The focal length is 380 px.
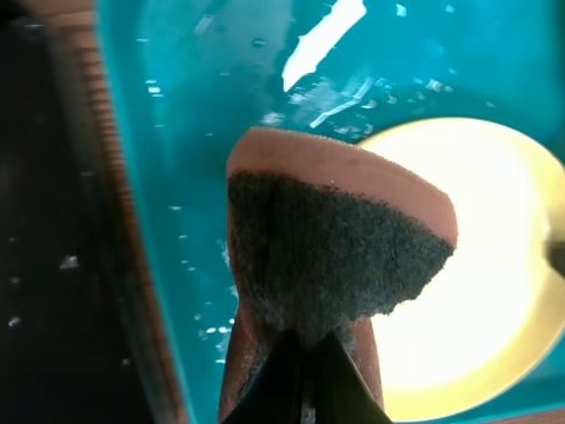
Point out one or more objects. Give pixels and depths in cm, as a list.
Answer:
- sponge (337, 240): 9.1 cm

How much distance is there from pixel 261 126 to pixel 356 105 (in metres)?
0.05

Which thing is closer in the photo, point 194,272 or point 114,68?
point 114,68

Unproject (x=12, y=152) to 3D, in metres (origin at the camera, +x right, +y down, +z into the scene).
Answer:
(-0.127, -0.028, 0.188)

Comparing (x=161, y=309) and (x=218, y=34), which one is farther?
(x=161, y=309)

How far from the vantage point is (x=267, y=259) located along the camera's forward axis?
93 millimetres

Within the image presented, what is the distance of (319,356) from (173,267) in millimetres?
145

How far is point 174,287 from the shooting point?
8.25 inches

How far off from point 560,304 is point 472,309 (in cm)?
5.6

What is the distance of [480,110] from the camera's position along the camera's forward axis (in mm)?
197

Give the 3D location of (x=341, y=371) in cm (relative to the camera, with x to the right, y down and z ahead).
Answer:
(1.1, 2.9, 6.9)

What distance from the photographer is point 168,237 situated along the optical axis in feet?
0.67

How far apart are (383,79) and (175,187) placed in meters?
0.12

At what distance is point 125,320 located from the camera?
0.716ft

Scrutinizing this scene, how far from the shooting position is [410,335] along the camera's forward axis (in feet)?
0.77

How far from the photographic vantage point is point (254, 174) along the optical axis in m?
0.09

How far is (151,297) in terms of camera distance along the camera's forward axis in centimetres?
21.5

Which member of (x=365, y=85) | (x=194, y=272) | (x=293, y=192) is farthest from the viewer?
(x=194, y=272)
